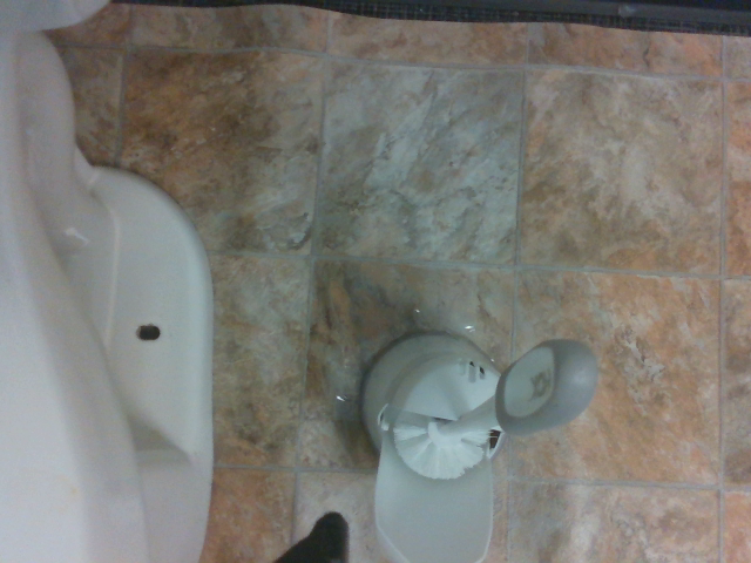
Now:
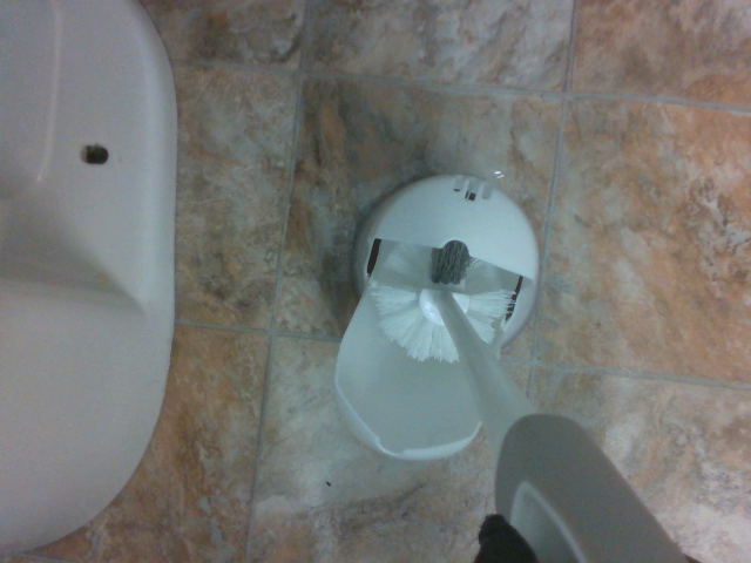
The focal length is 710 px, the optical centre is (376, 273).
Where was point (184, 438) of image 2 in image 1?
out of view
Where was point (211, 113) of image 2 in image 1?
[240, 290]
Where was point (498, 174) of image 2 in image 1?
[470, 328]
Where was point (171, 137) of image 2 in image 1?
[209, 312]
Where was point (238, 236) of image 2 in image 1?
[266, 389]
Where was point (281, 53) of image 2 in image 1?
[296, 242]
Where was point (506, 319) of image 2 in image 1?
[490, 449]
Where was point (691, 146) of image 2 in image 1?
[612, 302]
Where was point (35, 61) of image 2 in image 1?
[97, 259]
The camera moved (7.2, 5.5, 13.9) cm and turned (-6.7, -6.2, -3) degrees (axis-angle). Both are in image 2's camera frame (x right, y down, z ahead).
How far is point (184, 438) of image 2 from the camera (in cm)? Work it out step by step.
Same point in image 1: out of view, so can't triangulate
Estimated depth ≈ 55.0 cm
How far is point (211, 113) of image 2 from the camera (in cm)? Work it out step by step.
Same point in image 1: (240, 290)
Lens distortion: small
With the camera's turn undone = (240, 290) rotated by (6.7, 6.2, 3) degrees = (319, 202)
Shift in x = 319 - 211 = 108 px
Pixels from centre = 319 - 376 = -57 px
Depth = (focal length · move right - pixels from centre · move ahead) / shift = (710 · 7.2 - (-57) · 13.9) / 108 = (5112 - (-792.3)) / 108 = 5904.3 / 108 = 54.7 cm
